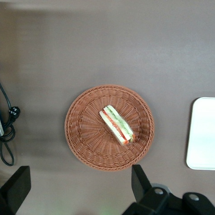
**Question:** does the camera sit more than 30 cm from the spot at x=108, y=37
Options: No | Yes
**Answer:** Yes

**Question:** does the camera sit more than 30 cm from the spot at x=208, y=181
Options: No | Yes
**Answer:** Yes

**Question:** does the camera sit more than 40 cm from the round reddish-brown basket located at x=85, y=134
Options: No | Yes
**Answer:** Yes

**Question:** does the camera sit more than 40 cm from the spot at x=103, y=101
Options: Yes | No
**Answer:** Yes

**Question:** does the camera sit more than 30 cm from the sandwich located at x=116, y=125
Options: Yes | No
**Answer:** Yes

